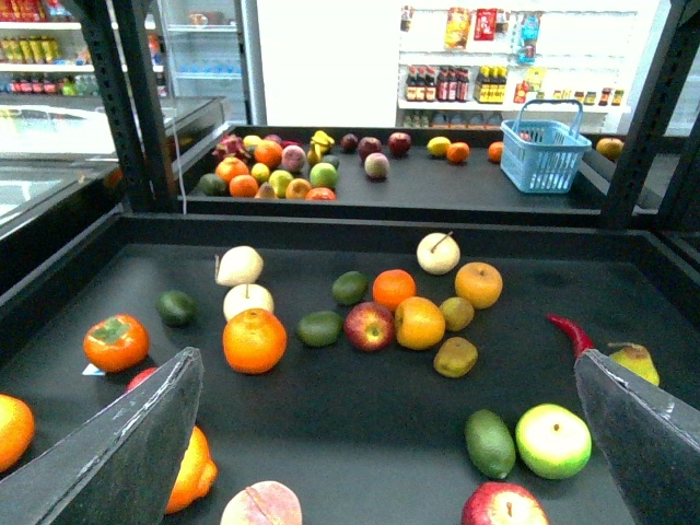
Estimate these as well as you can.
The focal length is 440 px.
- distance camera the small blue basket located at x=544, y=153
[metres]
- 1.321 metres
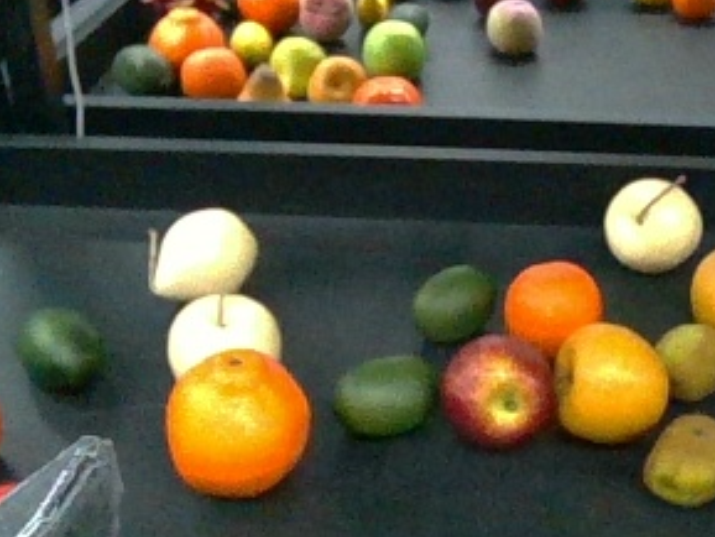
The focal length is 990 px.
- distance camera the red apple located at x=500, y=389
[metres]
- 0.672 metres
